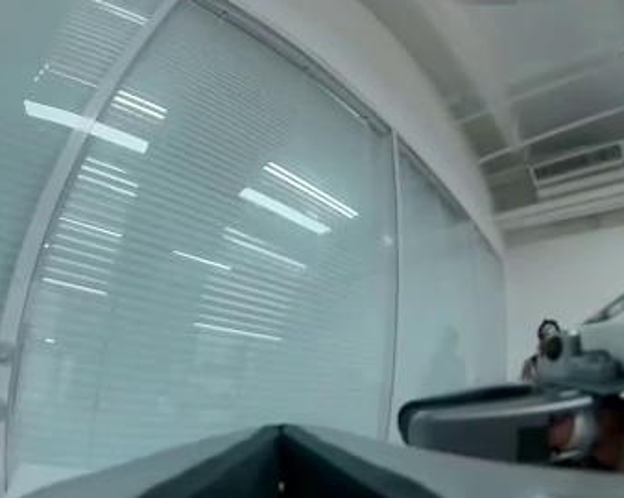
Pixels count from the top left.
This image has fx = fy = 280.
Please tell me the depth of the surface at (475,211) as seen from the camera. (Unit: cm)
256 cm
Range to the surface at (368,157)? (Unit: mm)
1346 mm
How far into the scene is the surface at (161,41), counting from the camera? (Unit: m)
0.71 m
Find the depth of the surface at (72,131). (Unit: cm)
48 cm
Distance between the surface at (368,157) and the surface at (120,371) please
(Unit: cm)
131 cm
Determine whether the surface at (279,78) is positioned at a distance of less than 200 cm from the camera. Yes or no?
yes
